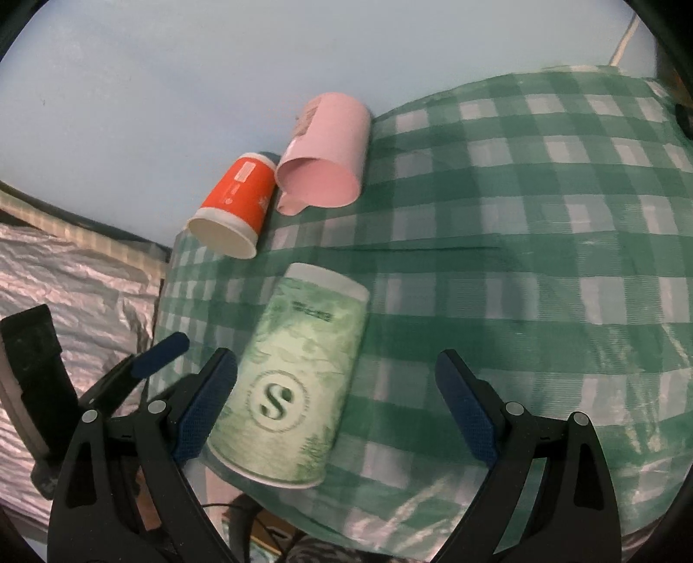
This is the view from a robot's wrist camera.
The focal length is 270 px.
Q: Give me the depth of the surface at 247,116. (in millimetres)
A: Roughly 254 millimetres from the viewpoint.
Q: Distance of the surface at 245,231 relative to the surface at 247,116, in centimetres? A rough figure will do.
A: About 14 centimetres apart.
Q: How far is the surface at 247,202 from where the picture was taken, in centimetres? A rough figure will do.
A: Approximately 26 centimetres.
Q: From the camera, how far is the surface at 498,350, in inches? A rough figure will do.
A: The camera is 5 inches from the surface at 498,350.
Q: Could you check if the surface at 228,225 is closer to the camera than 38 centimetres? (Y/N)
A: Y
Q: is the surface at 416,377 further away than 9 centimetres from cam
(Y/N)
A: Y
